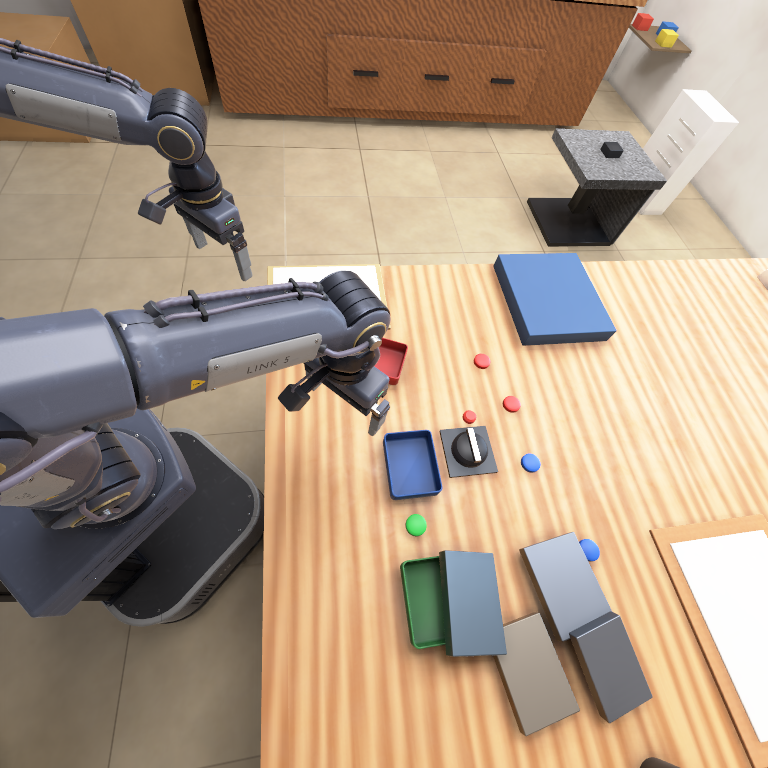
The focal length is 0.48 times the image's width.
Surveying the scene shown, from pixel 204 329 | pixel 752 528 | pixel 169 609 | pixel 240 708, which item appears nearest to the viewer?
pixel 204 329

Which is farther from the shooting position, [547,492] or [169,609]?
[169,609]

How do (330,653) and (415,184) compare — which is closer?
(330,653)

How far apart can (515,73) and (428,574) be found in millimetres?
3167

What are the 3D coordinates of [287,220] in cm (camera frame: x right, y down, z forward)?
(-55.1, -93.4, 218.7)

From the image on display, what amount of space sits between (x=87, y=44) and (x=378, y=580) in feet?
13.834

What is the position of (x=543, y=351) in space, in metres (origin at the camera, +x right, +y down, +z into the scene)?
(0.405, -0.083, 0.973)

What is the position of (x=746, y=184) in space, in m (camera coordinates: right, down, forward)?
(2.332, -1.283, 2.463)

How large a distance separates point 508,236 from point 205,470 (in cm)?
207.8

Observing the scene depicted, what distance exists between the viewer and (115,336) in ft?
0.801

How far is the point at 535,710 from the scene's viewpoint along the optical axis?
597 millimetres

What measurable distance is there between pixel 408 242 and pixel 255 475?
151.4 cm

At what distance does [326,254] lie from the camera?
2088 mm

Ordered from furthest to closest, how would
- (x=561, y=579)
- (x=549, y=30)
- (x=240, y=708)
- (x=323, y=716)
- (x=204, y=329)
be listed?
(x=549, y=30) → (x=240, y=708) → (x=561, y=579) → (x=323, y=716) → (x=204, y=329)

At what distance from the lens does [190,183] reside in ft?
1.788

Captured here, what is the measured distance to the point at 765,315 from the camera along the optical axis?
1.122 m

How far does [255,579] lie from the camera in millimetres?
1307

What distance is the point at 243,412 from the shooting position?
5.236ft

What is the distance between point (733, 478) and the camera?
0.853 metres

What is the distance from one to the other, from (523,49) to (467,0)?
0.476 metres

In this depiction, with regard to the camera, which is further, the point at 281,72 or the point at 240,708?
the point at 281,72

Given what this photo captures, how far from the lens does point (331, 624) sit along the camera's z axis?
0.643m

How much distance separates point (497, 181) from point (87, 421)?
2.887 meters
